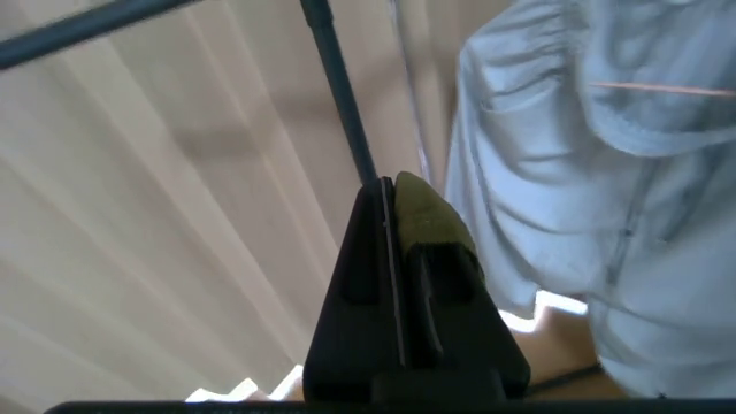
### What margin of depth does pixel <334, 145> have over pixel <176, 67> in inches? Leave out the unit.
5.4

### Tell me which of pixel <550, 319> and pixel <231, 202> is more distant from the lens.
pixel <550, 319>

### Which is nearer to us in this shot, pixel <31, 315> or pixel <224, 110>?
pixel <224, 110>

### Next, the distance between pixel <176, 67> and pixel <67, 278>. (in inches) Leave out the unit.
19.4

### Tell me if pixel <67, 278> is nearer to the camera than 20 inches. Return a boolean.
False

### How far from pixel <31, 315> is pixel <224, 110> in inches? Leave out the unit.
24.4

